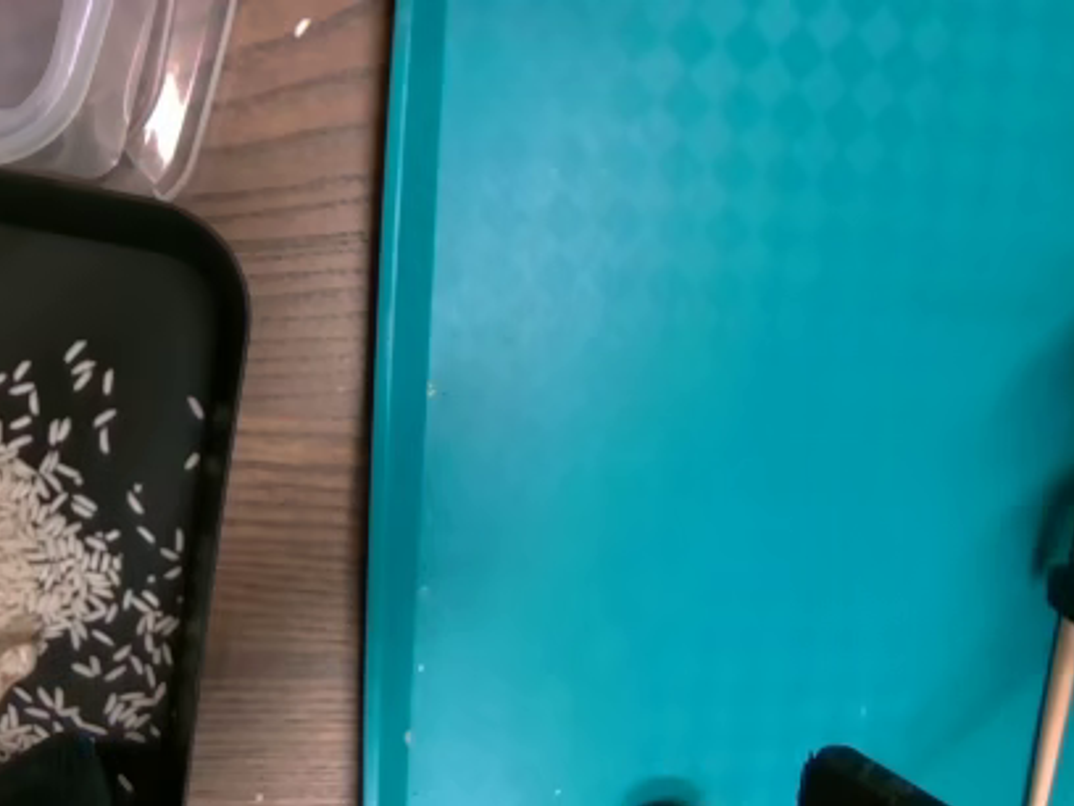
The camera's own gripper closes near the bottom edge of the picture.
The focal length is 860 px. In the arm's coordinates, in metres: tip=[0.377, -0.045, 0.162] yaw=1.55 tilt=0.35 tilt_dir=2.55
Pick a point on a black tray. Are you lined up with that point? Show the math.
Black tray: at (27, 264)
Going straight down, the gripper lands at: (341, 501)
Error right in the picture: about -0.082 m
Error up in the picture: about 0.066 m
Picture right, in the arm's axes = (cos(yaw), sin(yaw)) = (cos(1.55), sin(1.55)) = (0.021, 1.000)
Picture up, in the arm's axes = (-sin(yaw), cos(yaw)) = (-1.000, 0.021)
Move = error right * picture right + error up * picture up = -0.082 * (0.021, 1.000) + 0.066 * (-1.000, 0.021) = (-0.068, -0.081) m
Target = tip + move = (0.377, -0.045) + (-0.068, -0.081) = (0.309, -0.126) m
Length of the move = sqrt((-0.068)^2 + (-0.081)^2) = 0.106 m
Lined up (within 0.02 m)? 0.106 >= 0.02, so no
